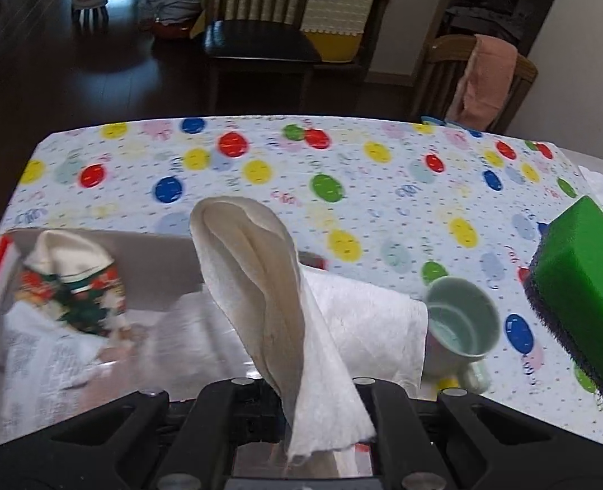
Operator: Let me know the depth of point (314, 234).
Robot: 48.4 cm
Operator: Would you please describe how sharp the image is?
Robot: The image is somewhat soft, with noticeable blur on the items at the lower left.
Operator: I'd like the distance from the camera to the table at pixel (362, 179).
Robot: 55.9 cm
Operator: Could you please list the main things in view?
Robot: Table, box, cloth, mug, green sponge, chairs, gripper
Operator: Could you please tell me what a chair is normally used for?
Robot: A chair is normally used for sitting on.
